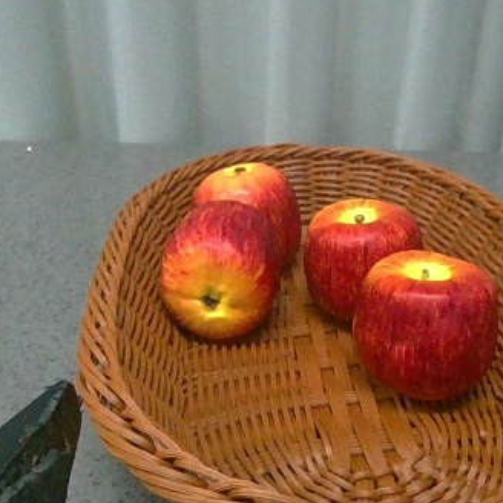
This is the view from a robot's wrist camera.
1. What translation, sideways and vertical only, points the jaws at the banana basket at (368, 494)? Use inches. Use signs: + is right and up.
[1.3, -5.6]
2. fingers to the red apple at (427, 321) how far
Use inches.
7.1
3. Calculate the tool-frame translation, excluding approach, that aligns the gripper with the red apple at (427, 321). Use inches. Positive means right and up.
[2.4, -3.5]
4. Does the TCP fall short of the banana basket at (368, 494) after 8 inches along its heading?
Nope
